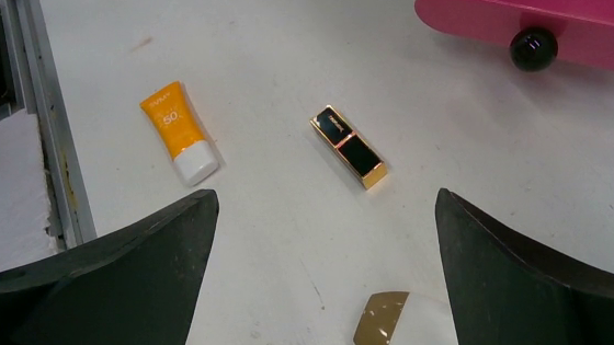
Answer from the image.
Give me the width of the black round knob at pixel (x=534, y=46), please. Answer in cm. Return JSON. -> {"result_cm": 2.9}
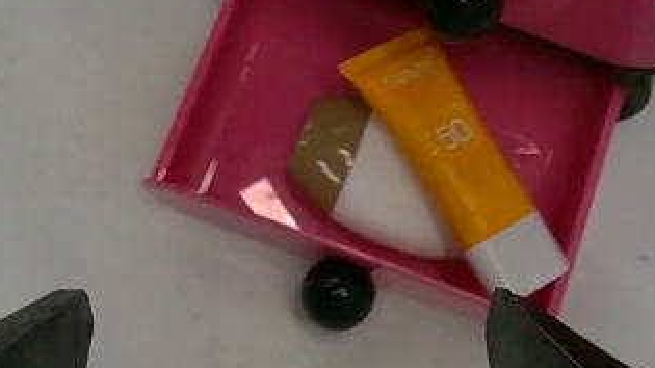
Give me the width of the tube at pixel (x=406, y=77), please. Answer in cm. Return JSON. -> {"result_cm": 3.2}
